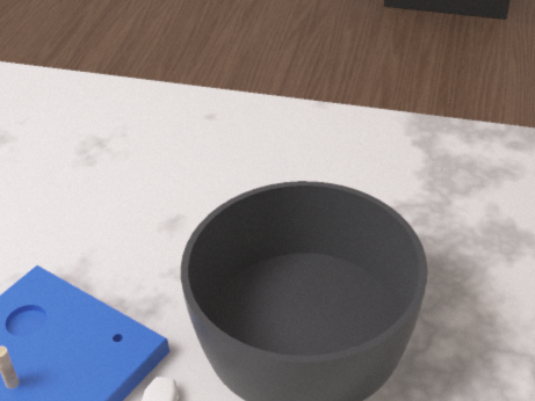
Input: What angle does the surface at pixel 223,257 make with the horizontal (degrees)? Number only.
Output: 81
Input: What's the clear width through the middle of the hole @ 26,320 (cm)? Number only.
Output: 1.6
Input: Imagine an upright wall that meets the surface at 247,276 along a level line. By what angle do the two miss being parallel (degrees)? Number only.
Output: 89
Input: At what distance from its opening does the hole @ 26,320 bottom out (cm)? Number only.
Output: 0.3
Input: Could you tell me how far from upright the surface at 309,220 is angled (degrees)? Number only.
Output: 8
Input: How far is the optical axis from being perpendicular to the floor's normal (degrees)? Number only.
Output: 43
